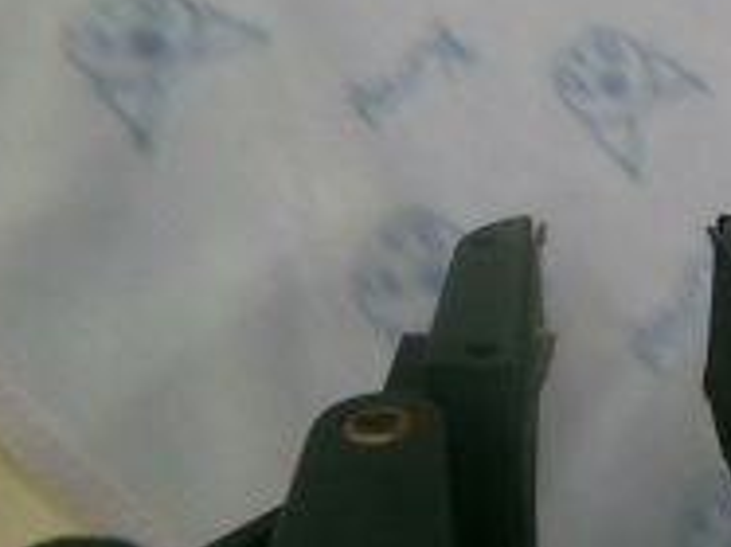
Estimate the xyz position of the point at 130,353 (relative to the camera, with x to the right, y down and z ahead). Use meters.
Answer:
(-0.033, 0.011, 0.132)

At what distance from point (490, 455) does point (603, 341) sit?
6.4 cm

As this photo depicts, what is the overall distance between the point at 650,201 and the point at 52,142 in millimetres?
101

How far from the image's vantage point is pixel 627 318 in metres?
0.14

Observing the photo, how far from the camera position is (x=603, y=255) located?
143mm

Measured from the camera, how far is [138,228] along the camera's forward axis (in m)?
0.14

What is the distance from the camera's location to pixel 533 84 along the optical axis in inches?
6.25

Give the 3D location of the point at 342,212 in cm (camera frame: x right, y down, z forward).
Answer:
(-0.3, -1.0, 14.4)

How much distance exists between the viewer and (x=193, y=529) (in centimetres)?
12.3

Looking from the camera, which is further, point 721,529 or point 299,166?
point 299,166

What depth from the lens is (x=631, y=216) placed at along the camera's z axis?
149 millimetres

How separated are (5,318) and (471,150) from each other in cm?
7.7

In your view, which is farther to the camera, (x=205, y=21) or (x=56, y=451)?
(x=205, y=21)

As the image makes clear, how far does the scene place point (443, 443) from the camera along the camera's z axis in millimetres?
68

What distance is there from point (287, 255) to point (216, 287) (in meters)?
0.01

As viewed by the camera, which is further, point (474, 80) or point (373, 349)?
point (474, 80)

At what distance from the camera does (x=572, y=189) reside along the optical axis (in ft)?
0.50

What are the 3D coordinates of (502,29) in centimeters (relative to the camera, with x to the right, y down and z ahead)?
(2.7, -4.8, 16.3)

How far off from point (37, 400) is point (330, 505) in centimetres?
7.7

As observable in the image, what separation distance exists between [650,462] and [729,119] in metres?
0.07

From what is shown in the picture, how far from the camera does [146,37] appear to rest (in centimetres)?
15.0
